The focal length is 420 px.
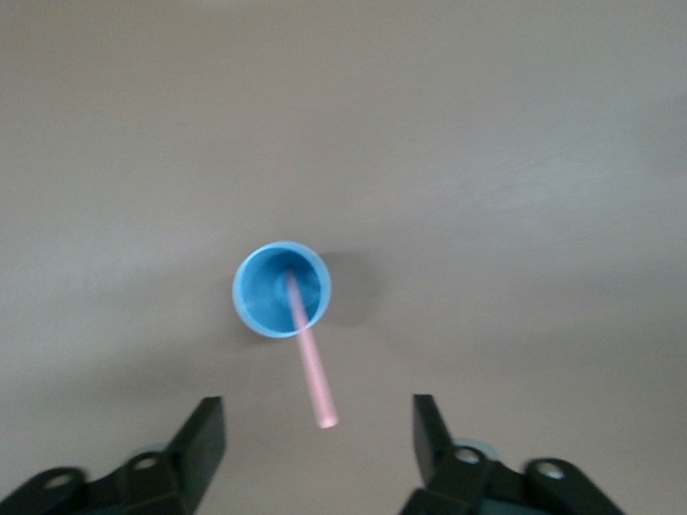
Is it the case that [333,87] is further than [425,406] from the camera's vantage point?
Yes

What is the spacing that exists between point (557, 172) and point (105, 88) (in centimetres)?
50.7

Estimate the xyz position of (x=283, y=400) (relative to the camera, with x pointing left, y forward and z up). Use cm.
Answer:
(6.7, 44.4, -15.2)

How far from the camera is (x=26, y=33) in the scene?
46.4 cm

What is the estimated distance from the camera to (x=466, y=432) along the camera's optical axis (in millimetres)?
439

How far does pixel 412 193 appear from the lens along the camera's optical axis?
45.0 cm

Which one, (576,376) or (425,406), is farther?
(576,376)

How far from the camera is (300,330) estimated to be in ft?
1.20

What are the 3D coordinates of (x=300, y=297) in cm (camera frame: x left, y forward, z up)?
(4.8, 43.1, -4.0)

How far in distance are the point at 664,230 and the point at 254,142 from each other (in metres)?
0.45

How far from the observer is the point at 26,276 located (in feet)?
1.48

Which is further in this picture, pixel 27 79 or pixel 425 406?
pixel 27 79

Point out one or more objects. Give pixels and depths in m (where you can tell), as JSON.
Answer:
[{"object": "blue cup", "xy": [281, 290], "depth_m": 0.437}, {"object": "pale-pink chopstick", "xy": [308, 357]}]

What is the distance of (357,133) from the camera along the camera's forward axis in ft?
1.49

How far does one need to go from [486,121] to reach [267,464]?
1.440 ft

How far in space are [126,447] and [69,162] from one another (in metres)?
0.32

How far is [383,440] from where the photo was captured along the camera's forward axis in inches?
17.39

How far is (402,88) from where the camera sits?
0.46 m
